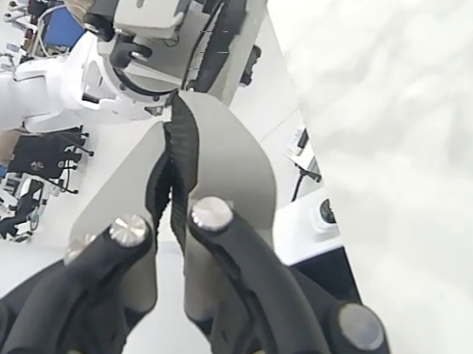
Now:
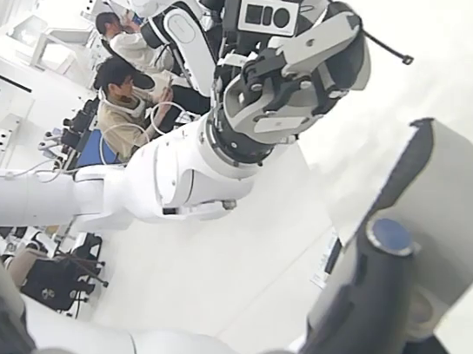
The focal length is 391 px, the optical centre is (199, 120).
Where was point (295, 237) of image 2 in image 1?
[276, 113]
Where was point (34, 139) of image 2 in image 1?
out of view
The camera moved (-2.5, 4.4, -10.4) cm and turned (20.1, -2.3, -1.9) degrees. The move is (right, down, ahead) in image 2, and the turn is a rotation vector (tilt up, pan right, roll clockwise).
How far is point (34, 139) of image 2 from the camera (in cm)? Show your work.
Match in image 1: out of view, so can't triangulate
Depth by eye ≈ 492.0 cm
